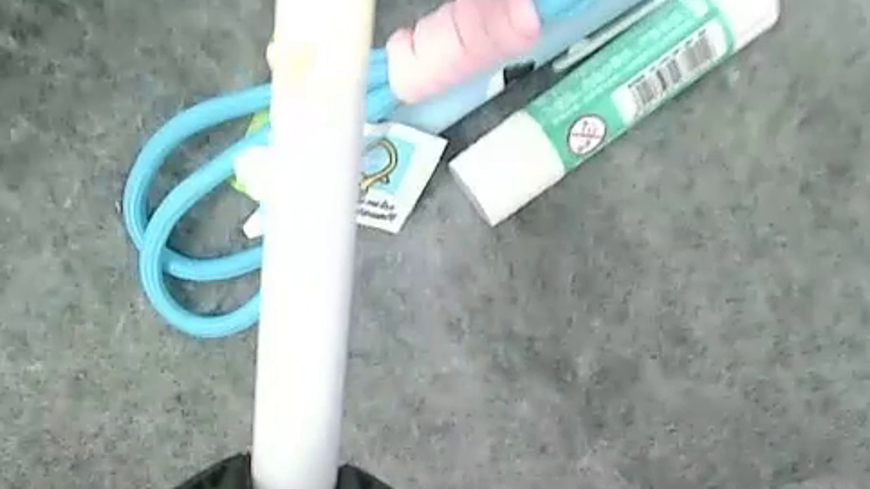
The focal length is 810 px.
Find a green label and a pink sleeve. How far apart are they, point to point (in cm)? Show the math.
Green label: at (612, 98), depth ≈ 19.1 cm
Pink sleeve: at (461, 33), depth ≈ 16.1 cm
Difference in the image plane ≈ 4.0 cm
Depth difference = 19.1 - 16.1 = 3.0 cm
Straight-line distance = √(difference in the image plane² + depth difference²) = √(4.0² + 3.0²) = 5.0 cm
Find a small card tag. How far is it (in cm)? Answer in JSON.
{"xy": [381, 177], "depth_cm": 20.3}
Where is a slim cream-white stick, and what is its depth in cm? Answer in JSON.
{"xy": [316, 199], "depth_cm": 11.4}
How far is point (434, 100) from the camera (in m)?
0.195
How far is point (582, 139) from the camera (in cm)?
19.3
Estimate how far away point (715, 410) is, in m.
0.232
